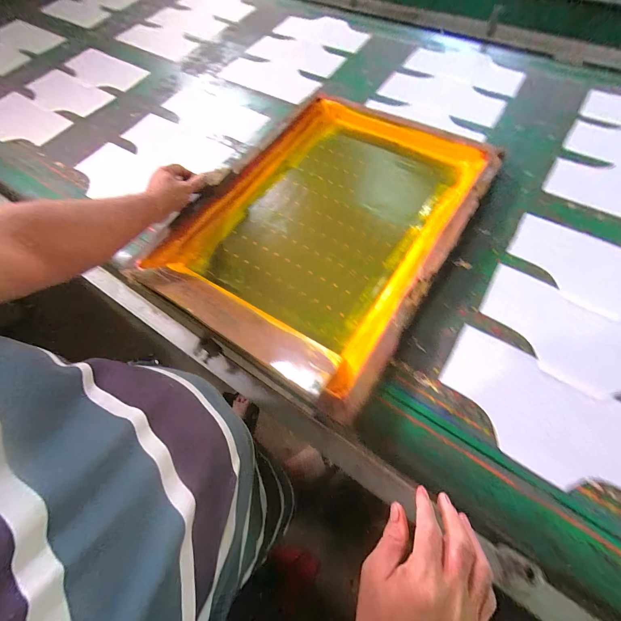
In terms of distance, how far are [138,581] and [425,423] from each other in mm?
400

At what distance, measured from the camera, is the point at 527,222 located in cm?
60.9

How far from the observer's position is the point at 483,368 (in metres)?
0.477

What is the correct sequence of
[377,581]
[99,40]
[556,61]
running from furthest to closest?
[99,40] > [556,61] > [377,581]

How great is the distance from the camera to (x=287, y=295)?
1.837ft

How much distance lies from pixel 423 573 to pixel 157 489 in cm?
23.6

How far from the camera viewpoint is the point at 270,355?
0.433 metres

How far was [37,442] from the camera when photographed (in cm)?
19.5

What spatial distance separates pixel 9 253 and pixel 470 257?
711mm

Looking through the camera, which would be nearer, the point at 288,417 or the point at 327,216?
the point at 288,417

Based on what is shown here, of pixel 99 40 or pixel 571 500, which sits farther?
pixel 99 40

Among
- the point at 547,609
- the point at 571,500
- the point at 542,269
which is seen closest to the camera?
the point at 547,609

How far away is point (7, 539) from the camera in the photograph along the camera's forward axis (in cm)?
15.0

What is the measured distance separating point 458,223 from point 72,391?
618 millimetres

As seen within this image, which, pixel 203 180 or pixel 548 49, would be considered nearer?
pixel 203 180

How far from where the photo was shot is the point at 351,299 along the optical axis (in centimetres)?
54.3

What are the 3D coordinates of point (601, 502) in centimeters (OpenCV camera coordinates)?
(41.1, 27.1, 39.4)

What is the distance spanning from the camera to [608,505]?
393 millimetres

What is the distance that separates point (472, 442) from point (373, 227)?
44.9 centimetres

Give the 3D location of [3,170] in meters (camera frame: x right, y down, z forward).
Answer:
(-0.903, -0.413, 0.821)

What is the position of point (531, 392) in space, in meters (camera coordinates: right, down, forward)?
(0.365, 0.136, 0.460)

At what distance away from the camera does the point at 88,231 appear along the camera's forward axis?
40.0 centimetres

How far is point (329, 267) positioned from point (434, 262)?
0.200 metres
